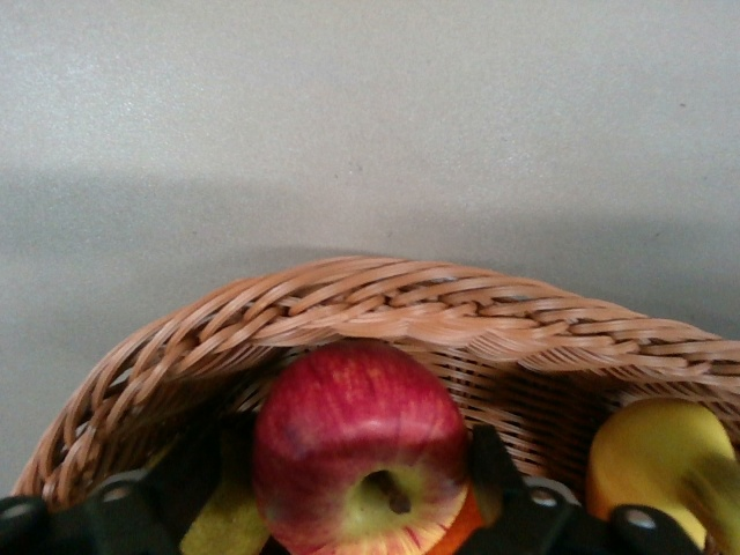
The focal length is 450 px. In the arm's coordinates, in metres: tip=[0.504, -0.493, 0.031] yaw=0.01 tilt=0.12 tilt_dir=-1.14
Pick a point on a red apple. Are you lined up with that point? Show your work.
Red apple: pixel (360, 452)
Spot straight below the gripper: (345, 451)
Gap right in the picture ≈ 0.005 m
Gap up in the picture ≈ 0.023 m
Picture right, in the arm's axes = (cos(yaw), sin(yaw)) = (cos(0.01), sin(0.01)) = (1.000, 0.010)
Picture up, in the arm's axes = (-sin(yaw), cos(yaw)) = (-0.010, 1.000)
Move = gap right × picture right + gap up × picture up = 0.005 × (1.000, 0.010) + 0.023 × (-0.010, 1.000) = (0.005, 0.023) m
New position = tip + move = (0.504, -0.493) + (0.005, 0.023) = (0.509, -0.470) m
Distance to move = √(0.005² + 0.023²) = 0.024 m
Lined up (within 0.02 m)? 0.024 ≥ 0.02, so no
